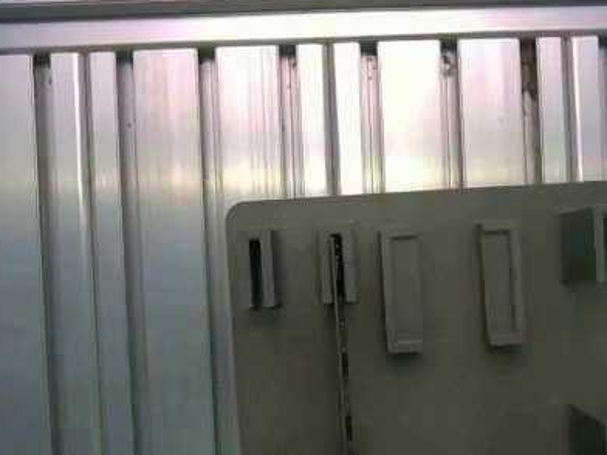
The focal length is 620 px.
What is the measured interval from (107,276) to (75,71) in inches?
3.97

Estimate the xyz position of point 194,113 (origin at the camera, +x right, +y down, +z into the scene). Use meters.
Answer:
(-0.053, -0.055, 0.309)

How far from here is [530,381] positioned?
28.3 centimetres

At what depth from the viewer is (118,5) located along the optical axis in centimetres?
31.4

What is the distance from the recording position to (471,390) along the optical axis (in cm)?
28.4

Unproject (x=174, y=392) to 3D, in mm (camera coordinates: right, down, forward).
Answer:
(-63, 81, 301)

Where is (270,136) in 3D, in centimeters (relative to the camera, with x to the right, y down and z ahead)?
(-1.6, -4.4, 30.7)

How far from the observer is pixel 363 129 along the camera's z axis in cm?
30.5

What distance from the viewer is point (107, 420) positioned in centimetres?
30.2

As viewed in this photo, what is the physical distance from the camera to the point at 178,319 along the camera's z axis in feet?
0.995

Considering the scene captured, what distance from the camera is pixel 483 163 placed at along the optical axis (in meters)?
0.299

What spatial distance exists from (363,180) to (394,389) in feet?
0.335

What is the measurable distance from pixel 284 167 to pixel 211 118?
44 millimetres

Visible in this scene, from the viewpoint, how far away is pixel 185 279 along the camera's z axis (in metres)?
0.304

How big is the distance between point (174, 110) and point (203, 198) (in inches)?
1.79

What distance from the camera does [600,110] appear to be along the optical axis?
299 millimetres

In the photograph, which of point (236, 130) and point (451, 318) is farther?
point (236, 130)

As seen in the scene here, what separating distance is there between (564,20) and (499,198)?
0.317ft

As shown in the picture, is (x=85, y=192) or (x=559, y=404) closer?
(x=559, y=404)

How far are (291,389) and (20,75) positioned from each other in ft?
0.661
